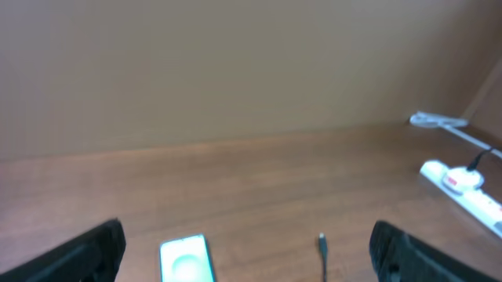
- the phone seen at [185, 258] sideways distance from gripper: Left by 9.7 centimetres
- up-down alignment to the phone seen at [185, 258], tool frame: Down by 24.7 centimetres
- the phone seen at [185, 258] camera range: 37.3 centimetres
